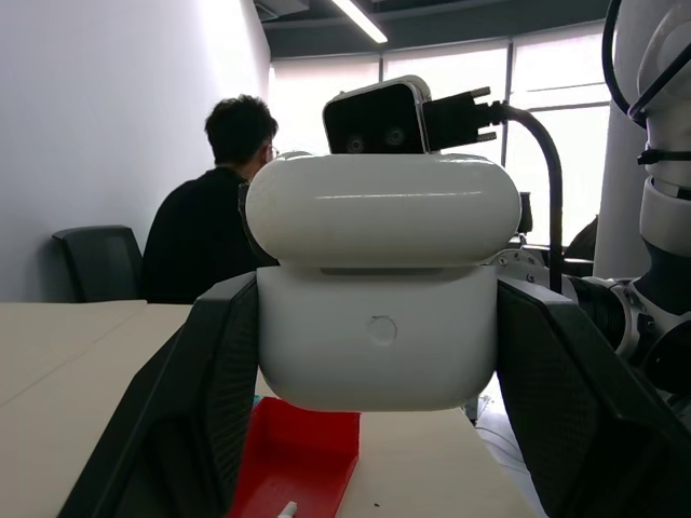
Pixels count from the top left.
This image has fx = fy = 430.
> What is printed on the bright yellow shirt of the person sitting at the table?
The person's top is black, not bright yellow, and no print can be seen on it.
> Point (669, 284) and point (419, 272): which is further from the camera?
point (669, 284)
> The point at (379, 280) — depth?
roughly 88 mm
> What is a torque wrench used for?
A torque wrench is used to tighten a bolt or nut to a set amount of turning force.
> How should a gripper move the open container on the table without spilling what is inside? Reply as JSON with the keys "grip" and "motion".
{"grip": "hold one side wall gently but firmly", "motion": "keep it level and move slowly"}
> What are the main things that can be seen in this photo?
There is a table with a red tray on it, a seated person, a chair, large windows, a white robot arm and a gripper with a small device and cable on top.
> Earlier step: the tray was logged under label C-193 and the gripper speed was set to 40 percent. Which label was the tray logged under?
The tray was logged under label C-193.
